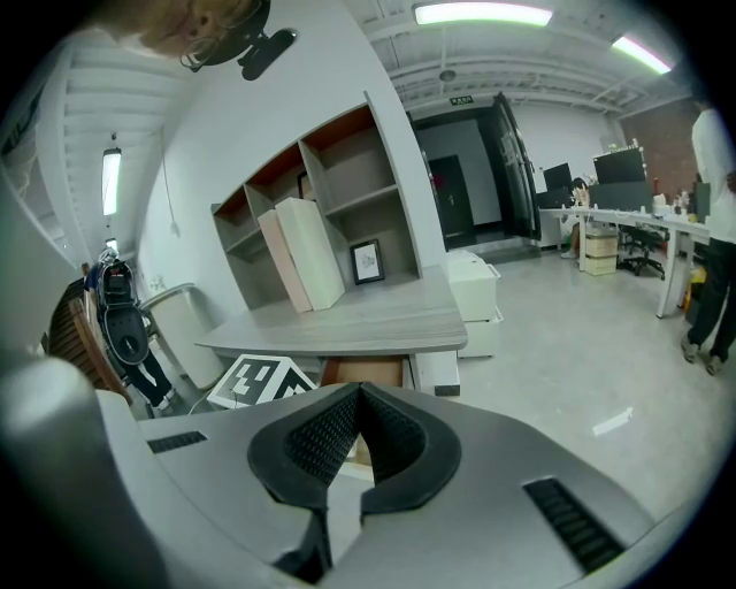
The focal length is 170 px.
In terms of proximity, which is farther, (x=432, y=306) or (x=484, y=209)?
(x=484, y=209)

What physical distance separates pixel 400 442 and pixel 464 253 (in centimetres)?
159.3

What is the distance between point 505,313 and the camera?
1.288 metres

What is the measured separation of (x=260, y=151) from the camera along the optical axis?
59.8 cm

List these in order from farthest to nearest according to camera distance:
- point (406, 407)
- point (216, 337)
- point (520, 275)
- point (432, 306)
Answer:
point (520, 275) > point (216, 337) > point (432, 306) > point (406, 407)

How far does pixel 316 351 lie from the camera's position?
29.6 cm

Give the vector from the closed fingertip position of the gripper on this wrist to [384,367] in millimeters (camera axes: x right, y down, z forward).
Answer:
(51, 115, 274)

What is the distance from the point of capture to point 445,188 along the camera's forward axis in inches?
153.98

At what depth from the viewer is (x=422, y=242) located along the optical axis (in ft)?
1.920

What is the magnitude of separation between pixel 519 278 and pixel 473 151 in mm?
3597

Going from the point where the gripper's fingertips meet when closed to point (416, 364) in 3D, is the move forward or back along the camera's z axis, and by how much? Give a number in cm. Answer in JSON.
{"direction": "forward", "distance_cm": 19.0}

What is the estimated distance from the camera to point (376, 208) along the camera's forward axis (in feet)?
1.936

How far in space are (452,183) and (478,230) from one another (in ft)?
4.633

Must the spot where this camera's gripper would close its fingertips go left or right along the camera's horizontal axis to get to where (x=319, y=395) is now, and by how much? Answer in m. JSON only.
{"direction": "left", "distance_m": 0.021}

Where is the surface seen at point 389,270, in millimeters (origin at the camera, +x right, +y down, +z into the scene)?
(91, -90, 655)

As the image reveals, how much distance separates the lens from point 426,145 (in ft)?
11.507

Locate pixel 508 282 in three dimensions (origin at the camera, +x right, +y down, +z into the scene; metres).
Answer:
(1.737, -0.146, 1.755)

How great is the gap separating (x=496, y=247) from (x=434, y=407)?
3.458m

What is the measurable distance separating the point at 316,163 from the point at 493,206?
4777 millimetres

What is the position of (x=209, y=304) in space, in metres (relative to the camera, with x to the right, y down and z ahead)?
(-1.330, 0.084, 1.195)

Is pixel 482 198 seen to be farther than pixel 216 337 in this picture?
Yes

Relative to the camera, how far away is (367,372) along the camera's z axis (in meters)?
0.388

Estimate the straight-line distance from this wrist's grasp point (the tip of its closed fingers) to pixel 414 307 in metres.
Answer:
0.261

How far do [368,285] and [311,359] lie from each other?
12.32 inches

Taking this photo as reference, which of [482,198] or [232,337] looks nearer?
[232,337]

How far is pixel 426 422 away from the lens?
6.1cm

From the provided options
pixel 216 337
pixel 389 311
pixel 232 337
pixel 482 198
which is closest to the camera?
pixel 389 311
